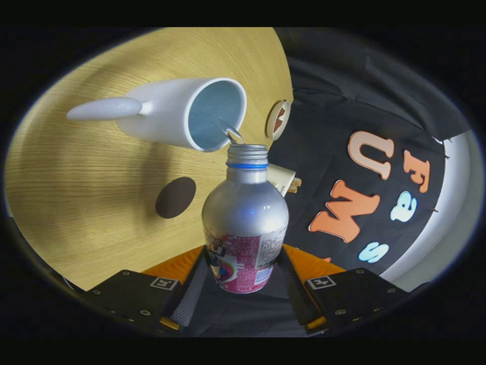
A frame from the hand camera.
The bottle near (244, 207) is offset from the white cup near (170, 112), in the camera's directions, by 5.4 cm right, 7.6 cm down and 0.1 cm forward.
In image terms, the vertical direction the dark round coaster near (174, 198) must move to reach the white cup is up.
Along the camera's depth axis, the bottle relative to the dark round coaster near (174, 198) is closer.
